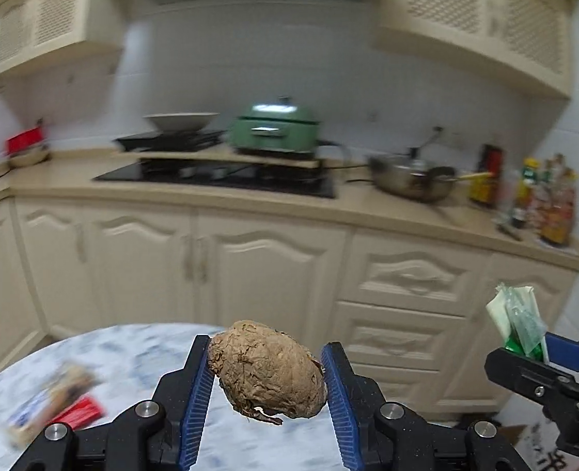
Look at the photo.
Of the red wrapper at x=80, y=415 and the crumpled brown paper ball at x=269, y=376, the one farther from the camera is the red wrapper.
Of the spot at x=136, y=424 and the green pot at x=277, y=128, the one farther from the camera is the green pot at x=277, y=128.
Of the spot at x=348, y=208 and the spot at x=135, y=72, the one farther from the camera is the spot at x=135, y=72.
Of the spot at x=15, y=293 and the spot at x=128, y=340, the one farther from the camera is the spot at x=15, y=293.
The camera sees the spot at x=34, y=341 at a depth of 40.9 inches.
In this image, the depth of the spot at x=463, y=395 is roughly 38.3 inches.
